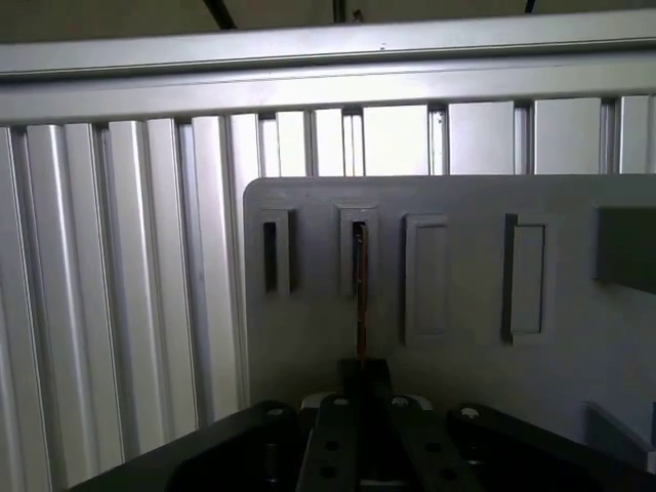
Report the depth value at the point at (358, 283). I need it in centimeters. 18.0 centimeters
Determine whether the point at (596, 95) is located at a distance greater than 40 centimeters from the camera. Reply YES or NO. NO
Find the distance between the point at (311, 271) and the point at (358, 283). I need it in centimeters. 2.2 centimeters
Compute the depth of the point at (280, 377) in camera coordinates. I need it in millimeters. 190 millimeters
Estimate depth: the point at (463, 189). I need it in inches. 7.0 inches
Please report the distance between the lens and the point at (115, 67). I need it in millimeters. 184 millimeters
